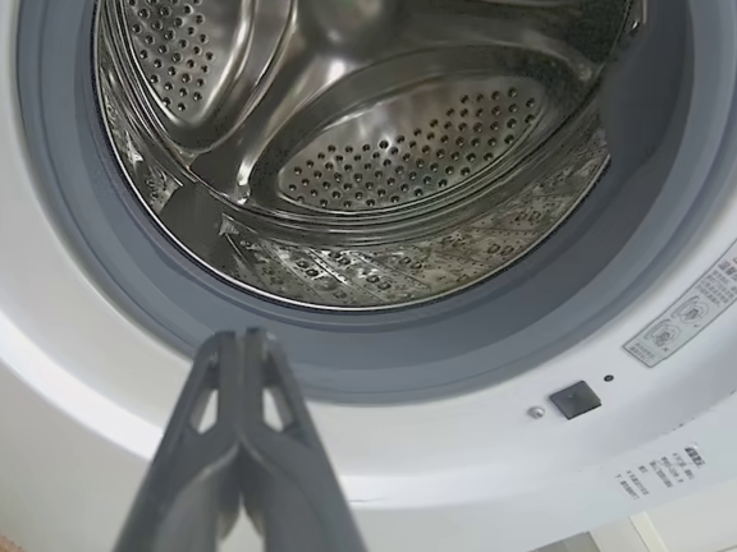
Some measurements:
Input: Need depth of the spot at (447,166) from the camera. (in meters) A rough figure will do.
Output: The distance between the lens and the spot at (447,166) is 0.74 m.
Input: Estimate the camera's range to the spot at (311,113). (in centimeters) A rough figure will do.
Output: From the viewpoint of this photo, the spot at (311,113) is 69 cm away.
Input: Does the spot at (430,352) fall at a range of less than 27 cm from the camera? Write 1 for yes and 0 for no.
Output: 0
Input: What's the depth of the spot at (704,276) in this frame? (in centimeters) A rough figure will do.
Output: The z-distance from the camera to the spot at (704,276) is 35 cm.
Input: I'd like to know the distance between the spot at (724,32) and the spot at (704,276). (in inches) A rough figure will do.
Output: The distance separating the spot at (724,32) and the spot at (704,276) is roughly 5 in.
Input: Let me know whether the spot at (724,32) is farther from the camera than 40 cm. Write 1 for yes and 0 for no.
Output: 0
